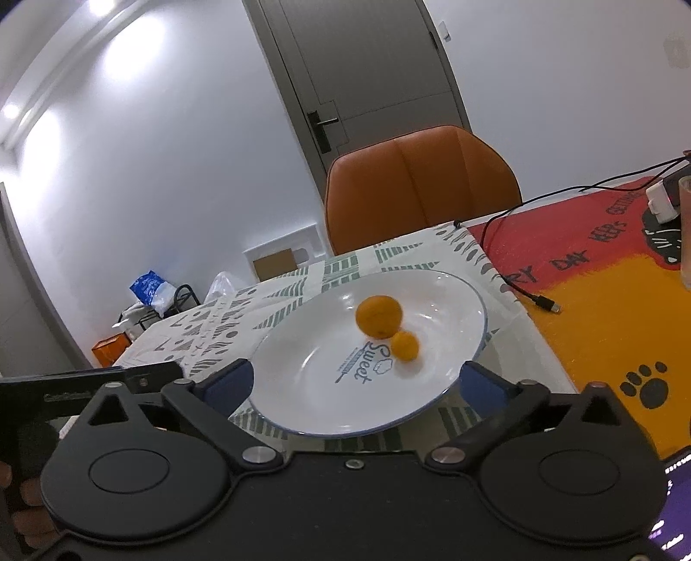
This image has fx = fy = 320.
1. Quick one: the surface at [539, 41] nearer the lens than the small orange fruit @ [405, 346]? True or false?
False.
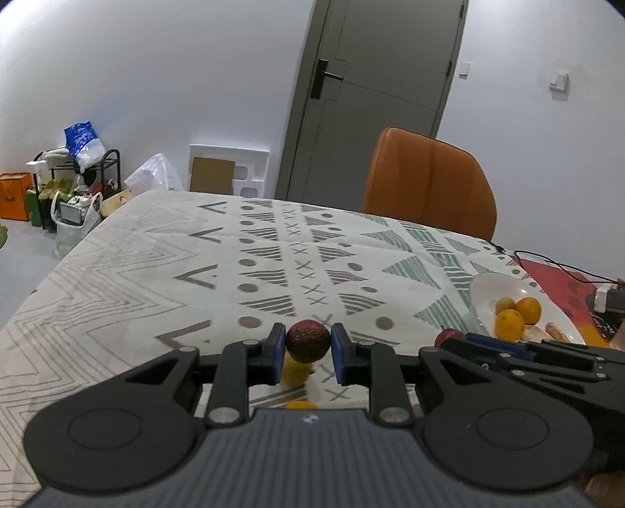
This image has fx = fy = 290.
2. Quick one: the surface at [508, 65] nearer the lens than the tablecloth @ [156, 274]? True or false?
False.
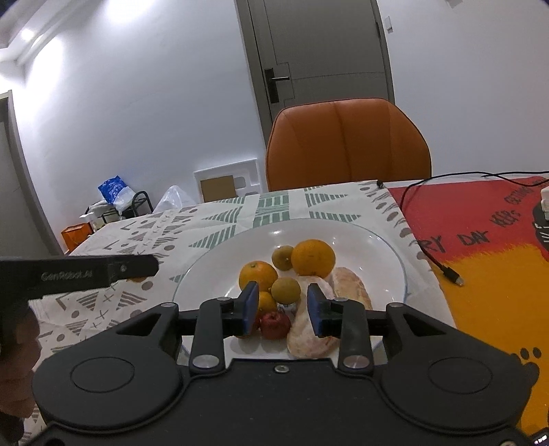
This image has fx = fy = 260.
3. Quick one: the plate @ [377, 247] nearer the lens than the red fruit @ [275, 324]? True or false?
False.
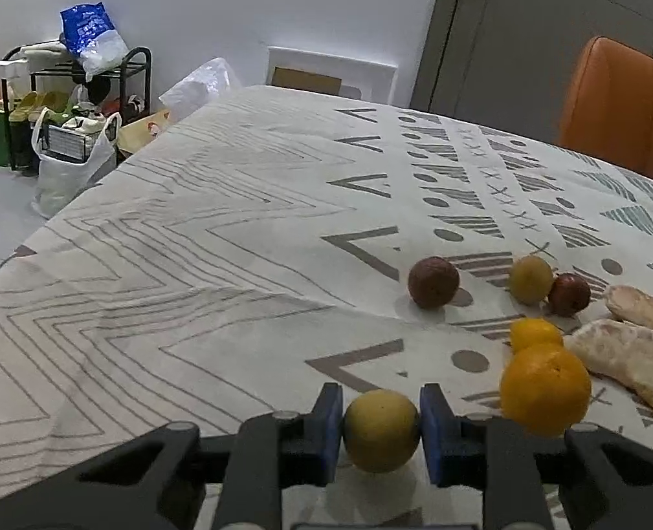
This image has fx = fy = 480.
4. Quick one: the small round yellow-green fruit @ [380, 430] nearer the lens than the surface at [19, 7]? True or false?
True.
